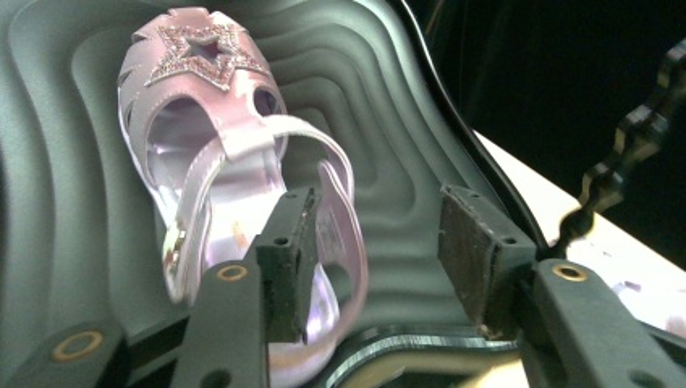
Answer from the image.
1. closest to cam between pixel <609, 120> and pixel <607, 191>?
Pretty sure it's pixel <607, 191>.
2. I'd like the distance from the camera to pixel <610, 248>.
It's about 377mm away.
3. Of pixel <476, 68> and pixel <71, 257>, which lies nearer to the camera?
I'd say pixel <71, 257>.
4. Measure how far pixel <70, 219> and pixel <476, 68> are from each other.
Roughly 985mm.
5. What depth does the camera see pixel <70, 219> at?
The camera is 158mm from pixel <70, 219>.
6. Where along the depth axis is pixel <589, 181>, counting from the camera?
The depth is 168mm.
7. Q: distance between pixel <610, 248> and pixel <71, 257>?
467mm or so.
